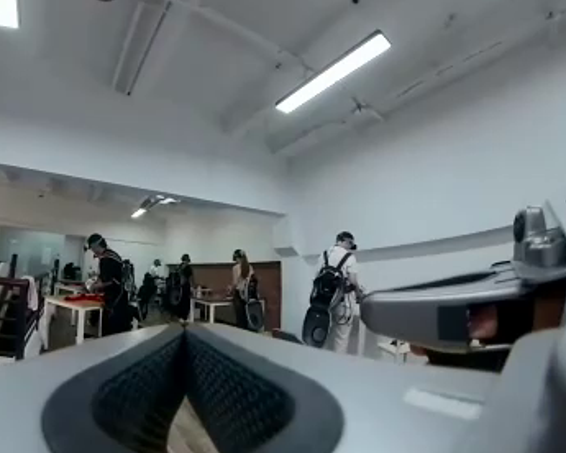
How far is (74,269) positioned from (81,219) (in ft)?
4.304

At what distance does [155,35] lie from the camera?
5.925 feet

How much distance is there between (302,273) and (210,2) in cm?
378.5

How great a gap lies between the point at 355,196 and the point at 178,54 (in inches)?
117.06

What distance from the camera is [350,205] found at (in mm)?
3757

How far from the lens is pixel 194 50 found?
7.323ft

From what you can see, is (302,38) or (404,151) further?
(404,151)

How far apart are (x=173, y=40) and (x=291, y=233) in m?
3.213

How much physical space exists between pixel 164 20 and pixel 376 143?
3059 mm

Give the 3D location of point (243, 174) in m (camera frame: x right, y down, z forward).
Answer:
(-0.571, -0.785, 3.724)

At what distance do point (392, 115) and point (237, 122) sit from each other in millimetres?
2198

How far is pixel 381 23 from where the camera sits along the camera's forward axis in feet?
7.309

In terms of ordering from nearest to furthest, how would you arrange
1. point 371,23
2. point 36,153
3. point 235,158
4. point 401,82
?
1. point 36,153
2. point 371,23
3. point 401,82
4. point 235,158

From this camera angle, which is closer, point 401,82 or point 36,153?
point 36,153

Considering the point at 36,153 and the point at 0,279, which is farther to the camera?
the point at 36,153

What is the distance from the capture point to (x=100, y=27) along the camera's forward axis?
1.590 metres

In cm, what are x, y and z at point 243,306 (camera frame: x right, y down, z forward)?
(-60.0, 133.1, 408.3)

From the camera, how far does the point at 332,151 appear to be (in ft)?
13.058

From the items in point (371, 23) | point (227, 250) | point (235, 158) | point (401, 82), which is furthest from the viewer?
point (227, 250)

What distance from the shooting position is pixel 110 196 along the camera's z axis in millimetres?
4325

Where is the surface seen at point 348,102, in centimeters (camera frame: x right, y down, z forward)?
(97.7, -164.5, 333.5)

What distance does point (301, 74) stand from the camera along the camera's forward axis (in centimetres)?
285.0

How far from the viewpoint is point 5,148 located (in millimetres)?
1357
